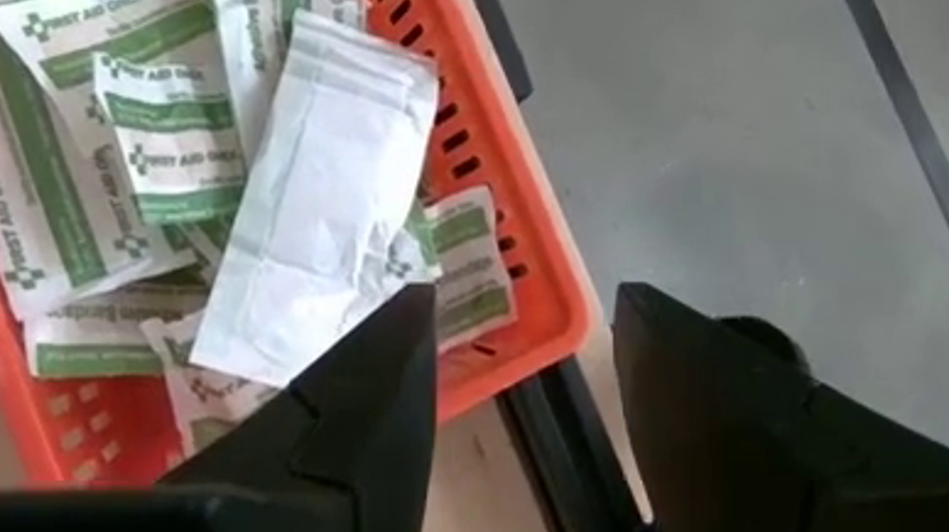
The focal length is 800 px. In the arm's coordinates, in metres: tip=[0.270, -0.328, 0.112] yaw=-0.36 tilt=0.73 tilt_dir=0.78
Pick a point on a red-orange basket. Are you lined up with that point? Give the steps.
Red-orange basket: pixel (472, 104)
Where the gripper would land if lowered straight down: (349, 359)
Offset right in the picture ≈ 0.014 m
Offset up in the picture ≈ 0.056 m
Picture right, in the arm's axes = (cos(yaw), sin(yaw)) = (cos(-0.36), sin(-0.36)) = (0.936, -0.352)
Picture up, in the arm's axes = (-sin(yaw), cos(yaw)) = (0.352, 0.936)
Move = offset right × picture right + offset up × picture up = 0.014 × (0.936, -0.352) + 0.056 × (0.352, 0.936) = (0.033, 0.047) m
Goal = tip + move = (0.270, -0.328) + (0.033, 0.047) = (0.303, -0.281) m
Distance to move = √(0.033² + 0.047²) = 0.057 m
Lined up (within 0.02 m)? 0.057 ≥ 0.02, so no
